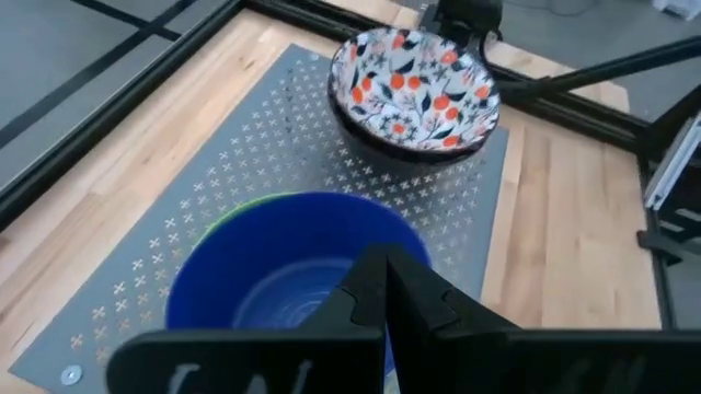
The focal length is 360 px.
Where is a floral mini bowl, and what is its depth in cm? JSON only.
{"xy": [412, 89], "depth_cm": 29.4}
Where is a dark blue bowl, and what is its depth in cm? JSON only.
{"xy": [268, 264], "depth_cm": 19.5}
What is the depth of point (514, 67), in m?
0.670
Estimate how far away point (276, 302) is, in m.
0.189
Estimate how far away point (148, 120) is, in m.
0.461
